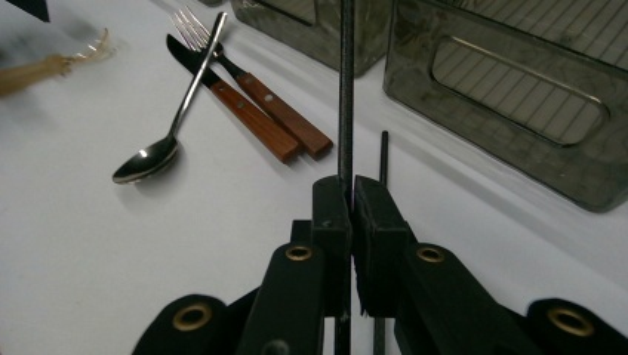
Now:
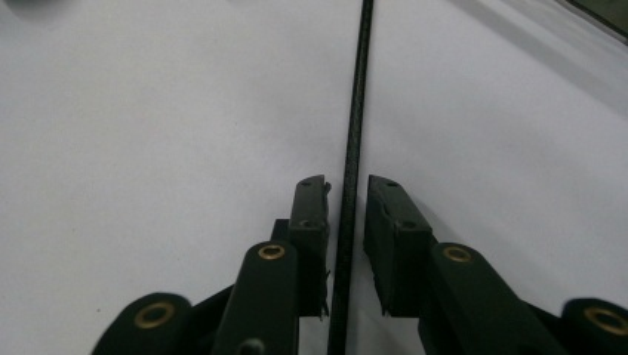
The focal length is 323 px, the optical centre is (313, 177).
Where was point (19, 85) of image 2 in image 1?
[141, 243]
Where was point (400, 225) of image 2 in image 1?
on the gripper
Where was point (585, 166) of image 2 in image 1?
hidden
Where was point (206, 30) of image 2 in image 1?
[269, 201]
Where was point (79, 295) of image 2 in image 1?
out of view
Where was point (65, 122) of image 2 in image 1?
[171, 272]
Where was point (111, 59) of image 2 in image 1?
[204, 224]
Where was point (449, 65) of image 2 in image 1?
[445, 225]
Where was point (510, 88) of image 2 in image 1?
[492, 242]
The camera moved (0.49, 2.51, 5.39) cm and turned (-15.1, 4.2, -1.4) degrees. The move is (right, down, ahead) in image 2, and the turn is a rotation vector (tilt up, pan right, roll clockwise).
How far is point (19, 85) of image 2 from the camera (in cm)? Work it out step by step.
Match in image 1: (141, 243)
Lens distortion: small
With the camera's turn undone = (141, 243) rotated by (15.1, -4.2, 1.4) degrees = (112, 153)
Disparity in x = 112 − 19 = 93 px
Pixels from centre = 112 − 313 = -201 px
Depth = (focal length × move right − pixels from centre × move ahead) ÷ disparity = (323 × 0.49 − (-201) × 5.39) ÷ 93 = (158.27 − (-1083.39)) ÷ 93 = 1241.66 ÷ 93 = 13.4 cm
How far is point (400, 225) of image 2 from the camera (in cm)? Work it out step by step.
Match in image 1: it moves with the camera, so can't triangulate
Depth ≈ 6.9 cm
